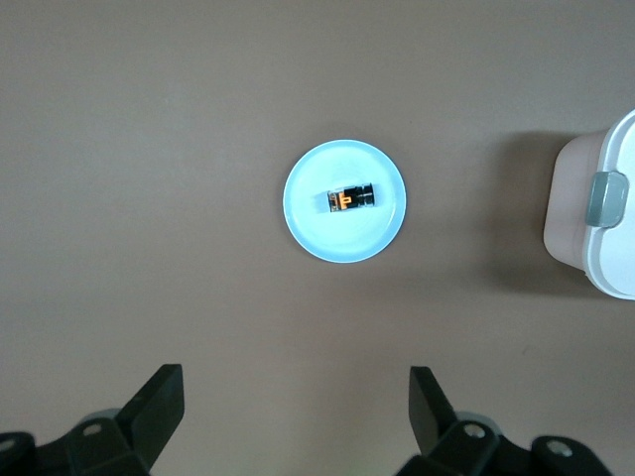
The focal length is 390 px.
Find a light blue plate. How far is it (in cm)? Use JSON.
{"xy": [351, 235], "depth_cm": 60.4}
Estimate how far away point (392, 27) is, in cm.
56.4
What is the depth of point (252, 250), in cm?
61.0
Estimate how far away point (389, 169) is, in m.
0.583
